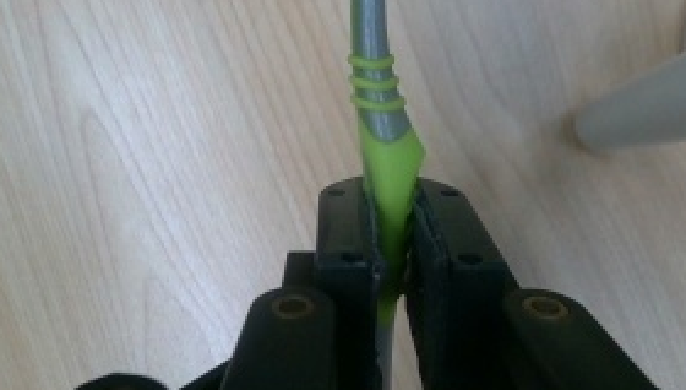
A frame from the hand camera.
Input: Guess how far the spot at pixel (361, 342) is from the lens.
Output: I'd estimate 7.9 cm.
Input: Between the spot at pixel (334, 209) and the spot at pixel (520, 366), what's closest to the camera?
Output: It looks like the spot at pixel (520, 366) is nearer.
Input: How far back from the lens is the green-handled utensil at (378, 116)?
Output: It's 8.9 cm away.
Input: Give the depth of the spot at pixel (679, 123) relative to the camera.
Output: It's roughly 11.9 cm from the lens.
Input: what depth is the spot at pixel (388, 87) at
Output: I'd say 8.7 cm.
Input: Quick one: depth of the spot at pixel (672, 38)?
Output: Its depth is about 17.4 cm.
